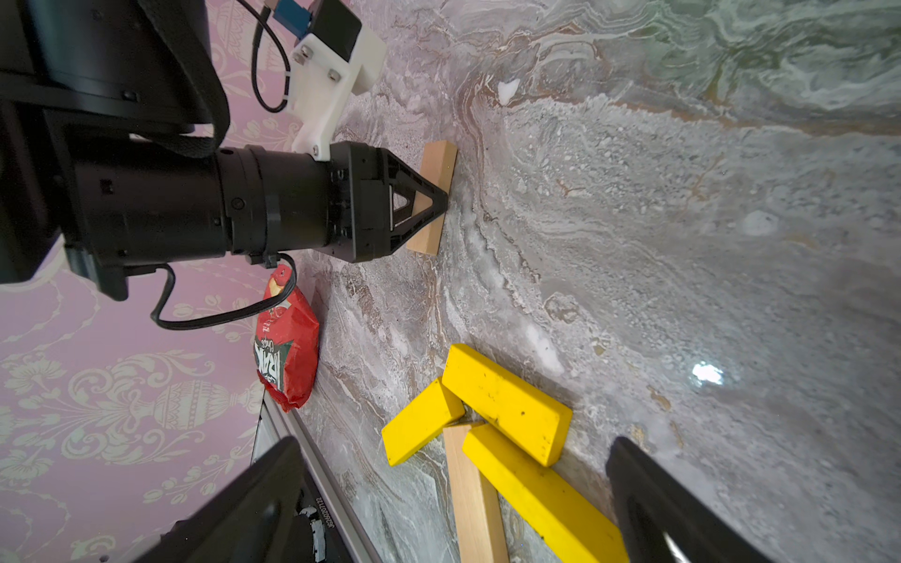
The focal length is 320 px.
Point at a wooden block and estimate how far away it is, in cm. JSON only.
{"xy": [473, 495], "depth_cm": 20.4}
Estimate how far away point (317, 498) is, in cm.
38.3
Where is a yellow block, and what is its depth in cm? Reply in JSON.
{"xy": [527, 415], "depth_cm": 18.2}
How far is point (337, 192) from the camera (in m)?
0.19
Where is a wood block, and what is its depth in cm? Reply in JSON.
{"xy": [436, 407], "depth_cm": 23.5}
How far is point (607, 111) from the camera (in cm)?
18.3
